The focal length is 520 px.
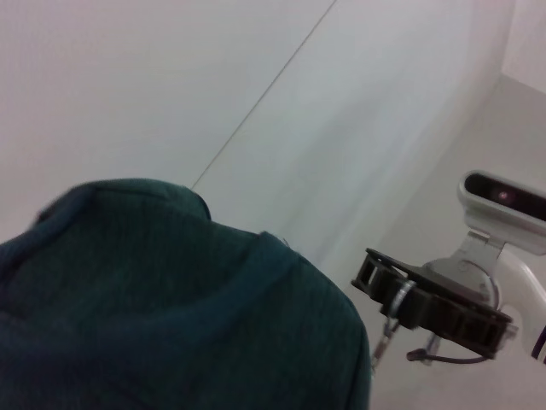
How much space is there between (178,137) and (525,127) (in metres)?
1.40

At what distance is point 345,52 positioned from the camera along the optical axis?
0.77 metres

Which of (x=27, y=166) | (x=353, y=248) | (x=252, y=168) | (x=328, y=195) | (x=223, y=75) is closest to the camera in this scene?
(x=27, y=166)

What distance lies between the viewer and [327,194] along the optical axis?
39.88 inches

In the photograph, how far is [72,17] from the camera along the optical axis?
16.14 inches

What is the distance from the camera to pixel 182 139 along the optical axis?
0.59m

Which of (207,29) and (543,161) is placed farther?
(543,161)

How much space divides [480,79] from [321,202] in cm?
78.9

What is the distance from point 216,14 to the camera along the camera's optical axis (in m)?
0.53

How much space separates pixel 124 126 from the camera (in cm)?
51.1

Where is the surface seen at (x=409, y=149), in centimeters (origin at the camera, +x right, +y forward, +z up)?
(35.0, 129.2, 14.5)

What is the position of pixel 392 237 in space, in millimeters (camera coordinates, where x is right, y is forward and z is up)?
(389, 1619, -92)

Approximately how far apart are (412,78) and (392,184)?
0.37 meters

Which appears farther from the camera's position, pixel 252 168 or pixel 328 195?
pixel 328 195

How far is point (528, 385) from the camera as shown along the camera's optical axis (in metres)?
1.46

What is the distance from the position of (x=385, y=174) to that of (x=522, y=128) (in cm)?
66.6

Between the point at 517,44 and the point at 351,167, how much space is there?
95.4 cm

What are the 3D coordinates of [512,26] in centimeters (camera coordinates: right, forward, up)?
(69.0, 148.0, 51.2)

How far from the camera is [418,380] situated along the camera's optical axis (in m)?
1.52

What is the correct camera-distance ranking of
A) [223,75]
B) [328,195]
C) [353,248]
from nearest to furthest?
[223,75]
[328,195]
[353,248]

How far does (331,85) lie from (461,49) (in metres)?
0.57

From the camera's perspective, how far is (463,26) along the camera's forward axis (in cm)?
113.5
